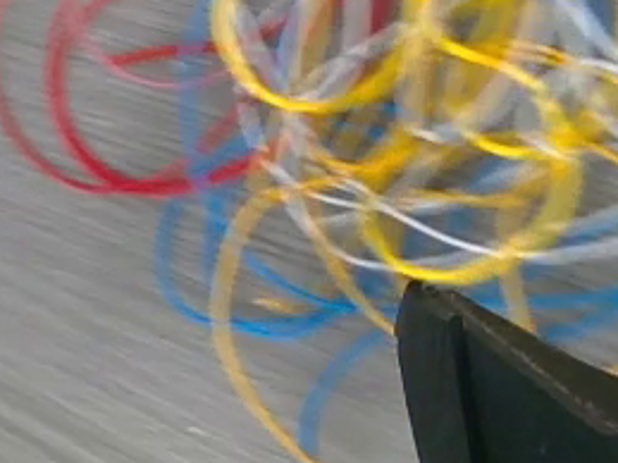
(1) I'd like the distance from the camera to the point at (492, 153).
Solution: Depth: 10.8 in.
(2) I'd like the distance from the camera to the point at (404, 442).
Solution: Depth: 11.4 in.
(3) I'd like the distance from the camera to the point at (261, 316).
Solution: Depth: 12.1 in.
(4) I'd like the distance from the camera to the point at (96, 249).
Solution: Depth: 13.0 in.
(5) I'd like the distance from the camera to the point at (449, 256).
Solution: Depth: 11.0 in.
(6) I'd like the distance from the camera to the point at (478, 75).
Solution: Depth: 10.7 in.
